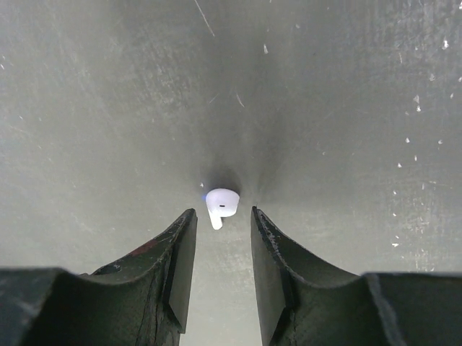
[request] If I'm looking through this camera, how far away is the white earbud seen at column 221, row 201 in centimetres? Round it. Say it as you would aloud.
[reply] Fifteen centimetres.
